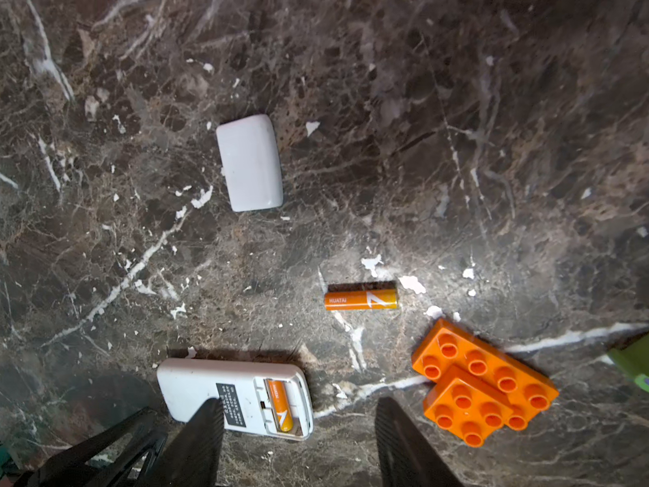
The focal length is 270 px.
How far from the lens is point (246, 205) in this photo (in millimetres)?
168

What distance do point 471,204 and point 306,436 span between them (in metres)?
0.179

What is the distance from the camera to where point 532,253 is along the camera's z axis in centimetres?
14.4

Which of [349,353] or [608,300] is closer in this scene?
[608,300]

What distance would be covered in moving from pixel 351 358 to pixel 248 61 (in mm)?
180

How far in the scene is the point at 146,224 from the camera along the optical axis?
19.7 centimetres

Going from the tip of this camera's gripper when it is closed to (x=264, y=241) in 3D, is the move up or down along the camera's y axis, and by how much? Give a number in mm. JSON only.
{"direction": "up", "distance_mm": 55}

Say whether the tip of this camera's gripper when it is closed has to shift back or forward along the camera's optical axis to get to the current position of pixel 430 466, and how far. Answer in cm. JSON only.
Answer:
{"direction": "back", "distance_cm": 3.0}

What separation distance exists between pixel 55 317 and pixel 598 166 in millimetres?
429

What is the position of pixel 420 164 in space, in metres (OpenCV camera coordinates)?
(0.047, -0.037, 0.145)

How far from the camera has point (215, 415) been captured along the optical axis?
8.0 cm

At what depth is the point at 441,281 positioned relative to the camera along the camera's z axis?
6.19 inches

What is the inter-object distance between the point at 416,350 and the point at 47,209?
1.037 ft

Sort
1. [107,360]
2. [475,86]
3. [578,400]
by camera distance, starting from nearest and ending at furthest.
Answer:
[475,86] → [578,400] → [107,360]

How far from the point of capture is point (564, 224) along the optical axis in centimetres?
13.8

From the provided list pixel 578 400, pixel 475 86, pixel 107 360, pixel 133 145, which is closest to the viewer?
pixel 475 86

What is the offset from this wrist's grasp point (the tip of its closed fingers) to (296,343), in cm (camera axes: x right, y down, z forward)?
(-1.1, 1.3, 10.0)

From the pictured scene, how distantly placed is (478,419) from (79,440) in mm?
453

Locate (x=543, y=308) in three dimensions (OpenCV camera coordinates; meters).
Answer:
(0.110, 0.031, 0.149)

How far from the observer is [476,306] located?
0.156 metres

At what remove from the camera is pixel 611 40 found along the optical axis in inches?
4.69

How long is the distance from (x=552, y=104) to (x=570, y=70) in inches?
0.46

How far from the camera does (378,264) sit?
163mm

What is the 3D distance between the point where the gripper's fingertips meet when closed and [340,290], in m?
0.087

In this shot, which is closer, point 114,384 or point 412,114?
point 412,114

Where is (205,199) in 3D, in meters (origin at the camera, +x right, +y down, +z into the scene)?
(-0.081, -0.027, 0.179)

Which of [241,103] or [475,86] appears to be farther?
[241,103]
